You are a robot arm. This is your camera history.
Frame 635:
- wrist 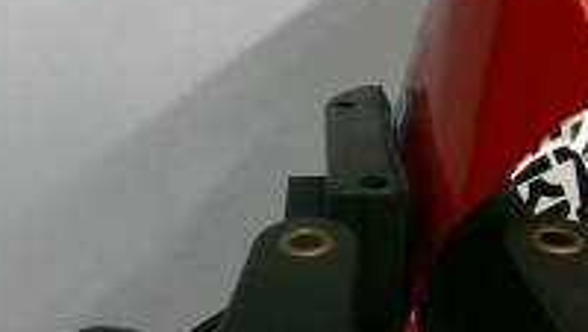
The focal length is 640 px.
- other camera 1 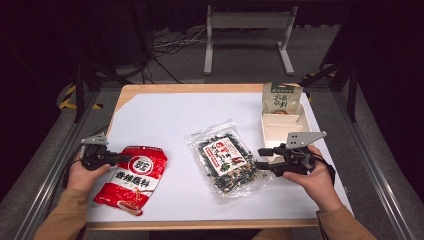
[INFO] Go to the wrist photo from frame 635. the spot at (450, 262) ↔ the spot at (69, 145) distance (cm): 7
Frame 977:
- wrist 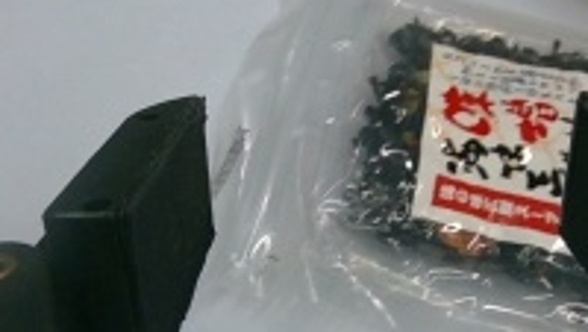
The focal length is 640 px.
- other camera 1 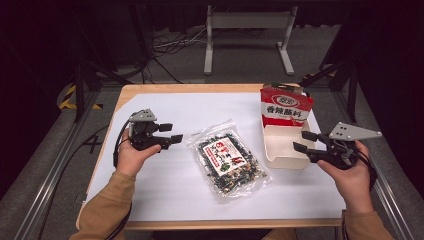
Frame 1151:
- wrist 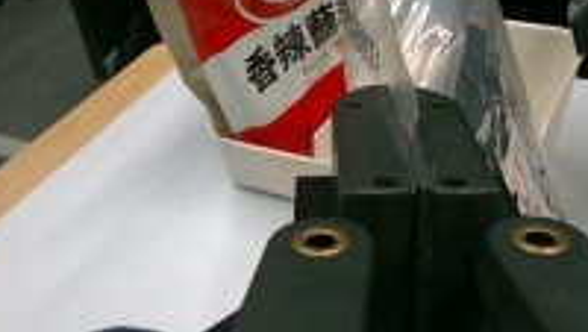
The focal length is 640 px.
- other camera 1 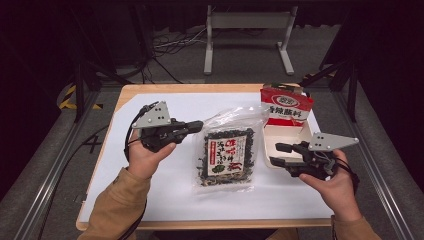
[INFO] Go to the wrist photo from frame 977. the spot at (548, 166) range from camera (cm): 24
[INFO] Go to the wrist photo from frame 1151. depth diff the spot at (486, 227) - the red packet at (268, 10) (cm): -31
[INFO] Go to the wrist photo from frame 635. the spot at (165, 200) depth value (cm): 12
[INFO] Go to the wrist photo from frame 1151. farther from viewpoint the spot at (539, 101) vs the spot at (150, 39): spot at (150, 39)
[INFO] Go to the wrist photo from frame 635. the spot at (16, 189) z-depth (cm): 12
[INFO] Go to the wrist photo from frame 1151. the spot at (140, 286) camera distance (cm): 41
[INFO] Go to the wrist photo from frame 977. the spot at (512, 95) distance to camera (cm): 26
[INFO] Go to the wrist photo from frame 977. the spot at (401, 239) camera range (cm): 22
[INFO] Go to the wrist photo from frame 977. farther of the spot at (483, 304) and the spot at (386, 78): spot at (386, 78)
